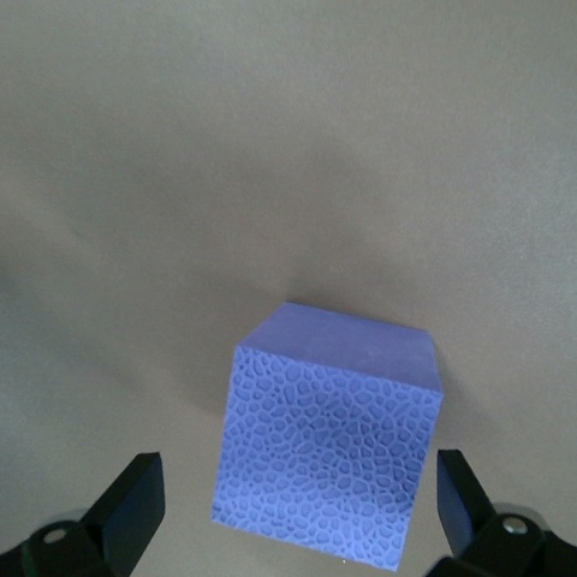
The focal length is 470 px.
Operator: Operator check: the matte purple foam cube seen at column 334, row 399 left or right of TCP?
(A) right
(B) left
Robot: A
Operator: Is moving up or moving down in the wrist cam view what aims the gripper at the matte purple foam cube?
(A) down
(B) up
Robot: B
